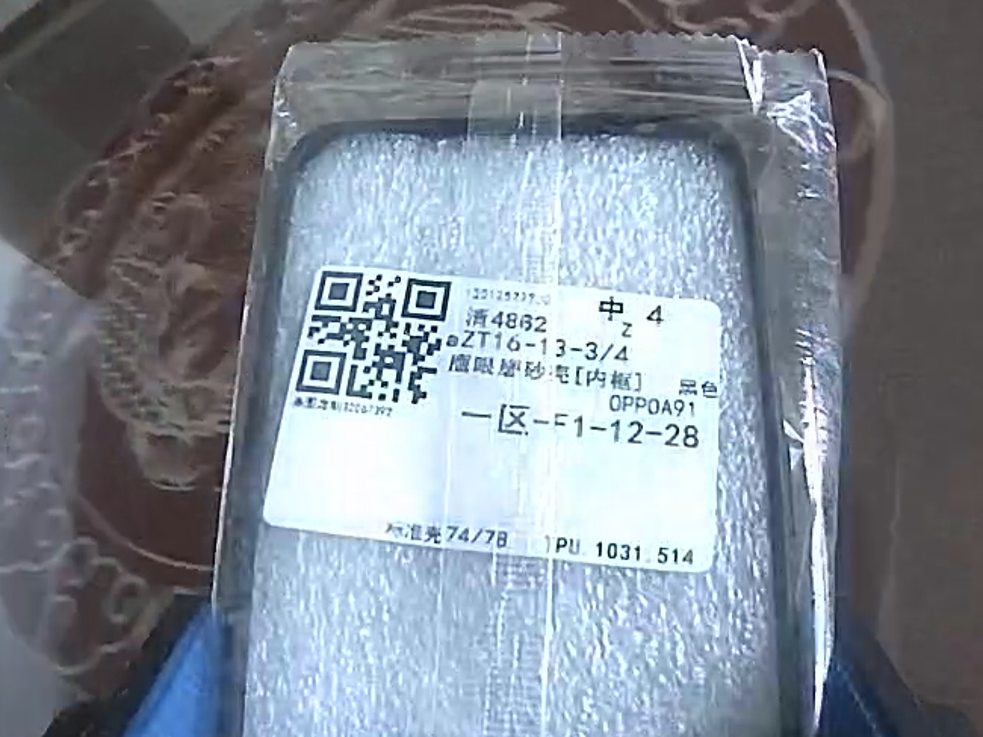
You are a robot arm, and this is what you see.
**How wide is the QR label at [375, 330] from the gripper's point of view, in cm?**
About 2 cm, judging by the image.

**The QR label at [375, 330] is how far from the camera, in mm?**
The depth is 130 mm.

